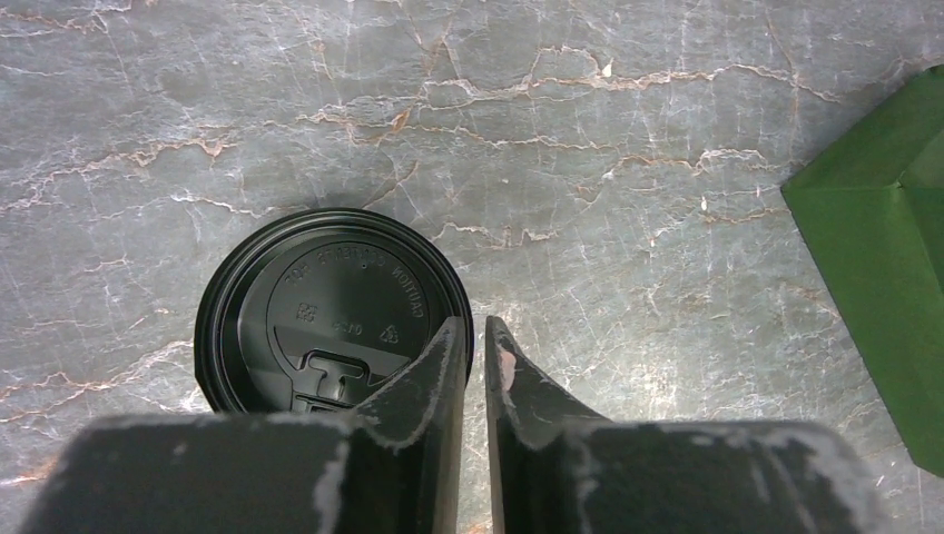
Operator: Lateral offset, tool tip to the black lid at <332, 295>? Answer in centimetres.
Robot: It's 5.1 centimetres to the left.
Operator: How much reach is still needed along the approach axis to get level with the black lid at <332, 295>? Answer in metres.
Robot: 0.022 metres.
